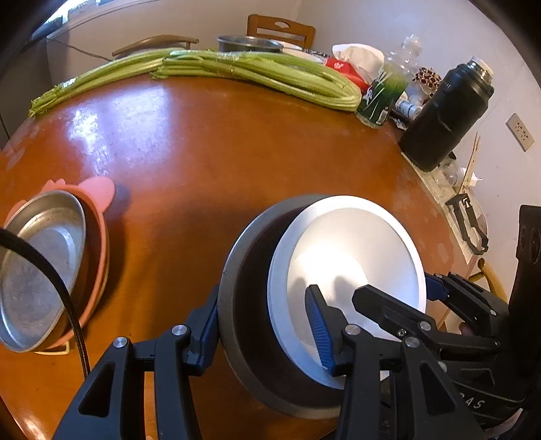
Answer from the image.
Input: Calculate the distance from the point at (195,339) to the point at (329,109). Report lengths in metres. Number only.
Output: 0.413
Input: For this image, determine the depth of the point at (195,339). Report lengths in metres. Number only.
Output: 0.071
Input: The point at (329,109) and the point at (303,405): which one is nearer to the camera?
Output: point at (303,405)
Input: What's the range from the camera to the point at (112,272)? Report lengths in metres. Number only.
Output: 0.128
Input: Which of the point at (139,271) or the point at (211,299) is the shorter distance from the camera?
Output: point at (211,299)
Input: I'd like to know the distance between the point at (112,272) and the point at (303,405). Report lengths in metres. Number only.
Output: 0.160
